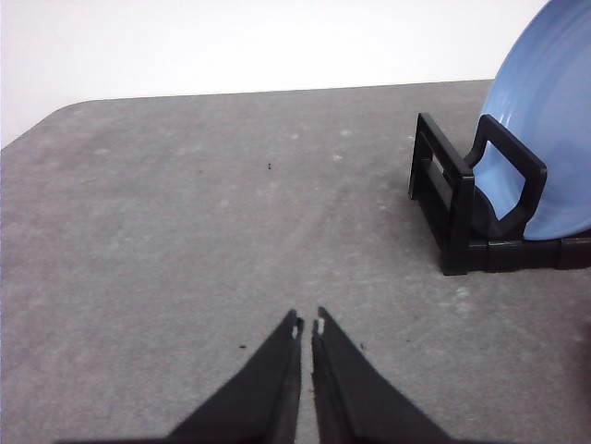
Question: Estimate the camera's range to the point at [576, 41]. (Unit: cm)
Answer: 33.1

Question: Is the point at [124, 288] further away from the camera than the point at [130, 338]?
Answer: yes

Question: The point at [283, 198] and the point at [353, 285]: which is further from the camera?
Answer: point at [283, 198]

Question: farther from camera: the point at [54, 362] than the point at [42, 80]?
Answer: no

